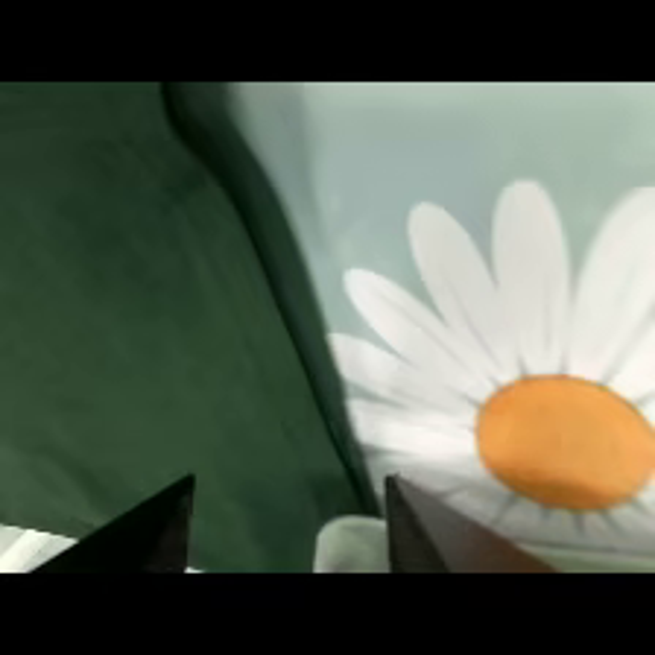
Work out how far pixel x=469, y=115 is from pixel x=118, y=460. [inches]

Approximately 7 inches.

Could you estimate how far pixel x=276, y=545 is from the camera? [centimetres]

About 22 centimetres from the camera.

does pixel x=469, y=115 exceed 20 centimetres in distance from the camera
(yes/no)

no

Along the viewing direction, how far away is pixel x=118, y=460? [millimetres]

Its depth is about 236 millimetres.

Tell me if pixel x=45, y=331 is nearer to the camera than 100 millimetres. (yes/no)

no

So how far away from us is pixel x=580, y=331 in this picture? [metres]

Maybe 0.14 metres.

